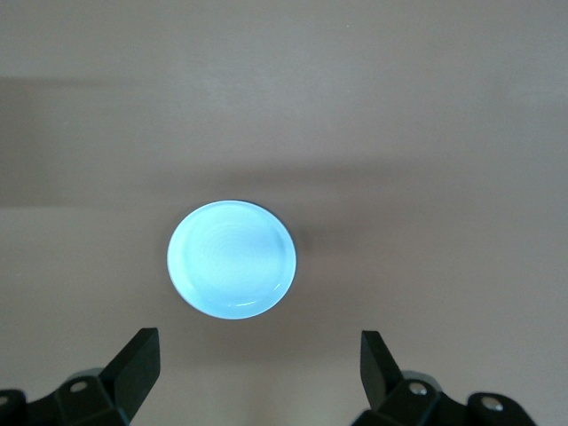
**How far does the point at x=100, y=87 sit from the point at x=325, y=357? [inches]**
20.6 inches

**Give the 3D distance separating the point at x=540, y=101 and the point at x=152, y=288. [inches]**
24.7 inches

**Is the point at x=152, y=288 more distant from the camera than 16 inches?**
Yes

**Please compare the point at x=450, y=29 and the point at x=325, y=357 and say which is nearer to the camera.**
The point at x=450, y=29

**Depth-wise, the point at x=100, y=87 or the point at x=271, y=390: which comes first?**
The point at x=100, y=87

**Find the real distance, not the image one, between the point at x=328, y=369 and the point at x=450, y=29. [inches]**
21.3 inches

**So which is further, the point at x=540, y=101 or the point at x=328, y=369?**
The point at x=328, y=369

